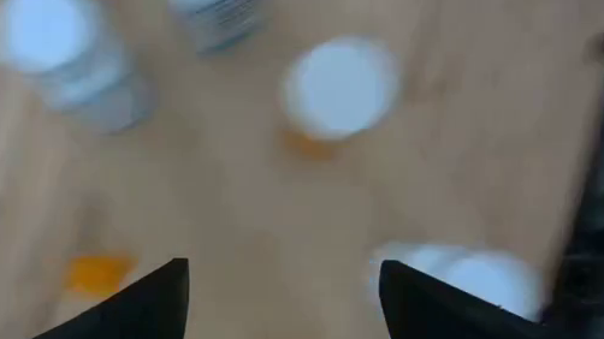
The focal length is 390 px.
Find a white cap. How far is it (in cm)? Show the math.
Position in the image: (341, 90)
Endpoints: (322, 45), (359, 130)
Size in the image = sqrt((359 - 322)**2 + (130 - 45)**2) = 93 px
True size ~ 4.3 cm
Distance from the camera = focal length * true size / size in the image = 390 * 4.3 / 93 = 18.0 cm
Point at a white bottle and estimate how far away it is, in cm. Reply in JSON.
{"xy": [220, 17], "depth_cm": 21.6}
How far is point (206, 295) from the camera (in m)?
0.243
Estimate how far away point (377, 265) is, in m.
0.246
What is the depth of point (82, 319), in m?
0.070
